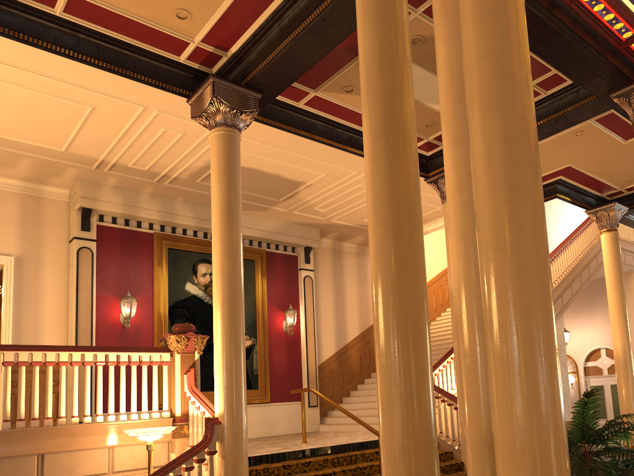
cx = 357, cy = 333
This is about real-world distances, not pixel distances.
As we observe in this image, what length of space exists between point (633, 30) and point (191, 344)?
6.46m

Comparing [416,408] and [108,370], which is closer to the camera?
[416,408]

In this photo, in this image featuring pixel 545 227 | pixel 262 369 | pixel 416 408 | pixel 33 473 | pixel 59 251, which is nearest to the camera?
pixel 545 227

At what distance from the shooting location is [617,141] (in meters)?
9.05

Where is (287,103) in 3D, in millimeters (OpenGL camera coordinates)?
(-1010, 3104, -7248)

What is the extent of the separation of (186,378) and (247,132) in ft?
12.8

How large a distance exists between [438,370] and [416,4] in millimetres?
6288

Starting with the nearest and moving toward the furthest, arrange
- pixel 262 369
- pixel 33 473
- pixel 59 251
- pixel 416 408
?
pixel 416 408
pixel 33 473
pixel 59 251
pixel 262 369

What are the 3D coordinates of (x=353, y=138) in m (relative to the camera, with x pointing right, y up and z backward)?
(-0.13, 2.96, -8.17)

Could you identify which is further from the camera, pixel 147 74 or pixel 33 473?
pixel 147 74

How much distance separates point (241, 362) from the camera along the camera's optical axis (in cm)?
598

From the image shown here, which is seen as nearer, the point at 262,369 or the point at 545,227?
the point at 545,227

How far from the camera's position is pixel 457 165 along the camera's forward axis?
12.9 feet

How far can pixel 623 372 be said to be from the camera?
10953 mm

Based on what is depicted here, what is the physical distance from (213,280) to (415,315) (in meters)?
3.54

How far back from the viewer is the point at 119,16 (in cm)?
550

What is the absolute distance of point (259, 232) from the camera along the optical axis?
38.6ft

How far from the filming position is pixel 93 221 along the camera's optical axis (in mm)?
9781

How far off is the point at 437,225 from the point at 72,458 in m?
9.51

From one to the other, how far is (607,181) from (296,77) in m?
7.33

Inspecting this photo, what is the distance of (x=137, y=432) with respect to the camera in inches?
222

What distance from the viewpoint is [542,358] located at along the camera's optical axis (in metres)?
2.55

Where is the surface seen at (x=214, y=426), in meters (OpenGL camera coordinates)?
(-1.54, -0.99, -5.78)
